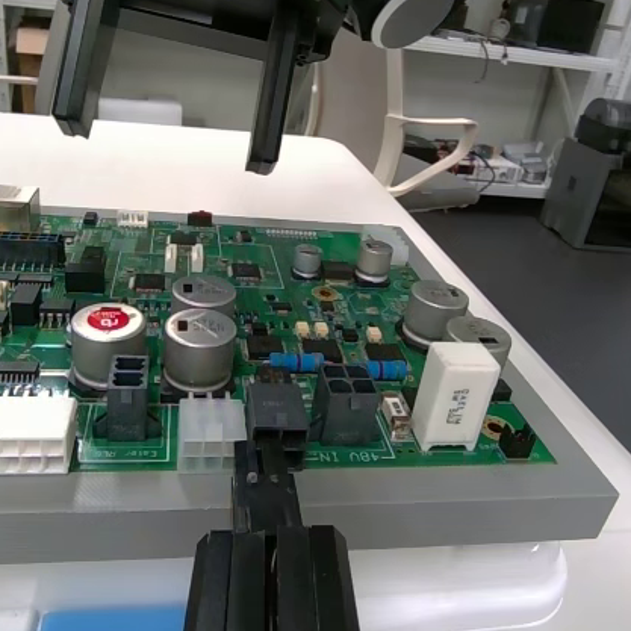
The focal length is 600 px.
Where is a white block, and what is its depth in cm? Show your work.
Position in the image: (451, 394)
Opposite edges: (441, 446), (469, 343)
Apparent span = sqrt((469 - 441)^2 + (446 - 343)^2) = 107 px
Physical span ≈ 2.6 cm
Distance = focal length * physical span / apparent span = 600 * 2.6 / 107 = 14.6 cm
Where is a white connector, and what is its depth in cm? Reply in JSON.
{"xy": [209, 432], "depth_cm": 12.5}
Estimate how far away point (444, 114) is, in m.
3.52
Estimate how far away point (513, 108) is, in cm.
360.5
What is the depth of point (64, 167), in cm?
79.4
